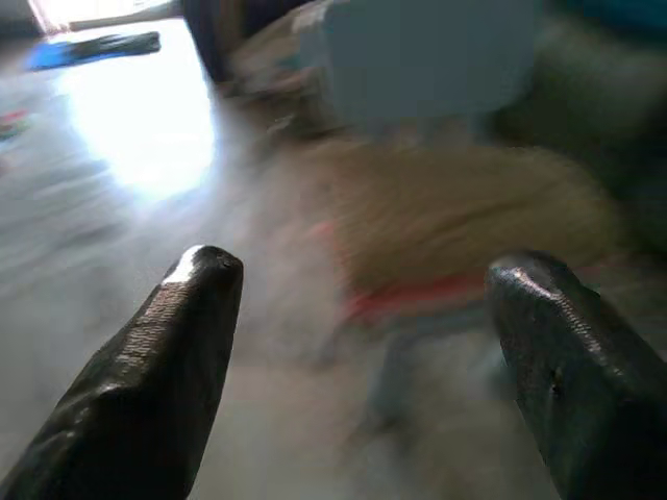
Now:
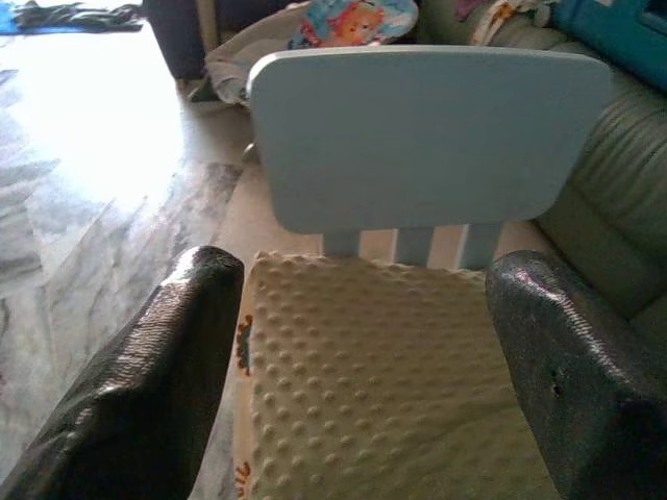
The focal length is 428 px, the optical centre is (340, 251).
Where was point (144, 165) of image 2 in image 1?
[195, 149]
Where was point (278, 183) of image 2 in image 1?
[330, 90]
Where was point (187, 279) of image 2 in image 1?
on the gripper
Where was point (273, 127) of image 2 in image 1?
[325, 50]
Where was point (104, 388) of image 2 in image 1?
on the gripper
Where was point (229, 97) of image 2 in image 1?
[261, 84]
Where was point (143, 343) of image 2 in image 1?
on the gripper
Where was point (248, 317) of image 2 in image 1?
[317, 183]
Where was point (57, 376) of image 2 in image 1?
hidden
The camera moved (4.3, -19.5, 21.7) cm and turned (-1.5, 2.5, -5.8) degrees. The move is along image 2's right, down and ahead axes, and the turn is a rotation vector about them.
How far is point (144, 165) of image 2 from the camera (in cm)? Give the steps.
Same point in image 1: (195, 149)
Lens distortion: small
Without the rotation = (195, 149) rotated by (1.5, -2.5, 5.8) degrees = (185, 120)
Shift in y = 120 − 165 = -45 px
Pixels from centre = 120 − 251 = -131 px
Depth = (focal length × move down − pixels from centre × move ahead) ÷ shift = (428 × (-19.5) − (-131) × 21.7) ÷ (-45) = (-8346 − (-2842.7)) ÷ (-45) = -5503.3 ÷ (-45) = 122.3 cm
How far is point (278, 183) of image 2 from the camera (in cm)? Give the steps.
Same point in image 1: (330, 90)
Lens distortion: small
Without the rotation = (330, 90) rotated by (1.5, -2.5, 5.8) degrees = (328, 76)
Shift in y = 76 − 183 = -107 px
Pixels from centre = 76 − 251 = -175 px
Depth = (focal length × move down − pixels from centre × move ahead) ÷ shift = (428 × (-19.5) − (-175) × 21.7) ÷ (-107) = (-8346 − (-3797.5)) ÷ (-107) = -4548.5 ÷ (-107) = 42.5 cm
